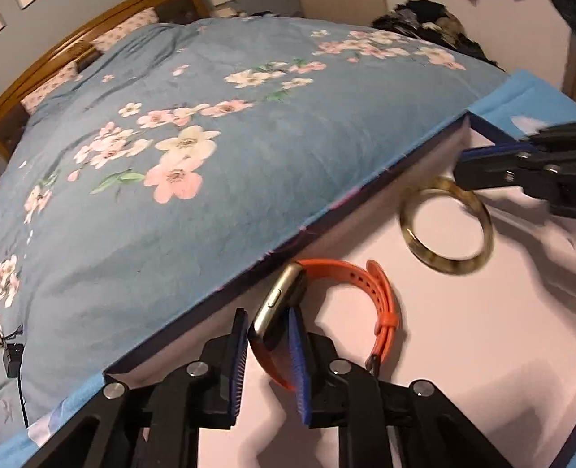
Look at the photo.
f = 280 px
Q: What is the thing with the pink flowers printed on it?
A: It is a fabric cover spread out like a bedspread.
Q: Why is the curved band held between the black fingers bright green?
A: It's actually orange-red, not green.
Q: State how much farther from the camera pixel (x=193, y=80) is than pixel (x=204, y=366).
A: 56.7 centimeters
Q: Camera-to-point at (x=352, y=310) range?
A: 13.6 centimeters
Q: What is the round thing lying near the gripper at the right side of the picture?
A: It is a brownish-gold ring, open in the middle like a bangle.
